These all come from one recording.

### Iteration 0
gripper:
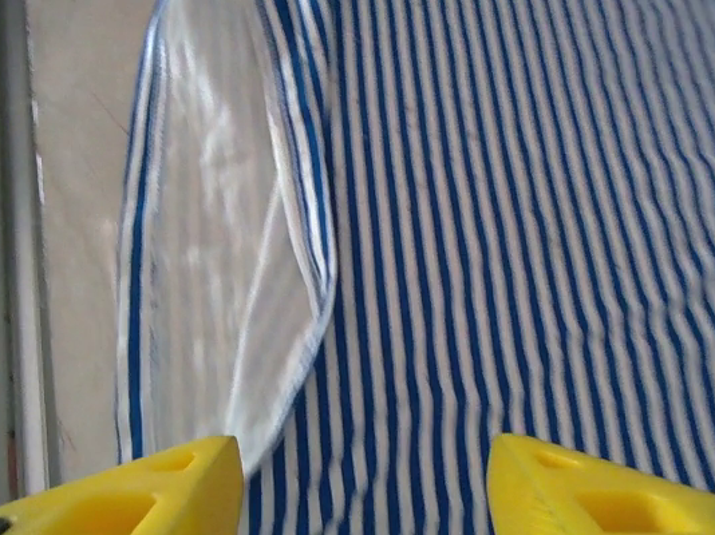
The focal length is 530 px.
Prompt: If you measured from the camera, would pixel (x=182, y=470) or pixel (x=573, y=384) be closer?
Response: Pixel (x=182, y=470), I think.

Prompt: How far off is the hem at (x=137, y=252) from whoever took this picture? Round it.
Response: It's about 23 centimeters away.

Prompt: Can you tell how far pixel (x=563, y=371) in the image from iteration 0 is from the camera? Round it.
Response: It's 21 centimeters away.


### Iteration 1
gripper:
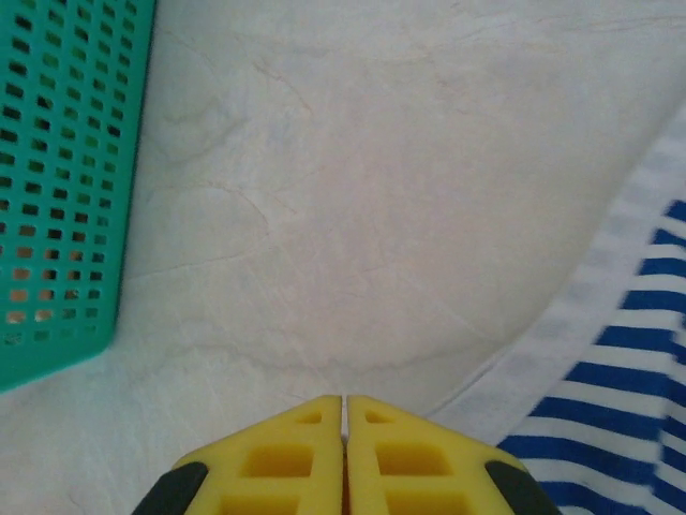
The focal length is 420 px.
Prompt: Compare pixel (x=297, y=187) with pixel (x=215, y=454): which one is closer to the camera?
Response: Pixel (x=215, y=454), I think.

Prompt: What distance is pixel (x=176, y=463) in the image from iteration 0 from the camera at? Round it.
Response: It's about 8 centimeters away.

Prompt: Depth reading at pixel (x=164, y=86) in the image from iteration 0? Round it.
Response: The camera is 26 centimeters from pixel (x=164, y=86) in the image from iteration 0.

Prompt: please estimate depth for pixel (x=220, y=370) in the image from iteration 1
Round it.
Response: The depth is 21 centimeters.

